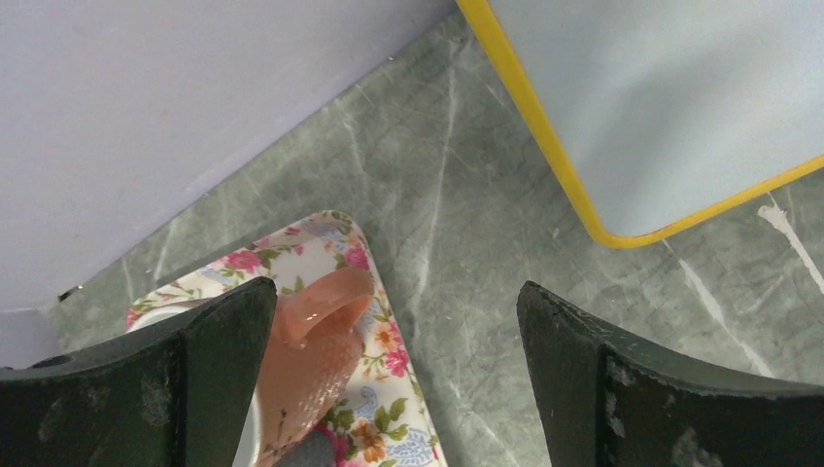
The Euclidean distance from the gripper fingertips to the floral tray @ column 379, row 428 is 0.138 m.
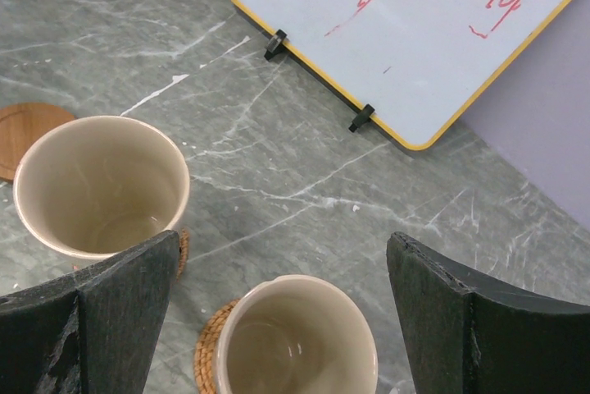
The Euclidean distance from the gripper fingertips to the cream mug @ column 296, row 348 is 0.203 m.
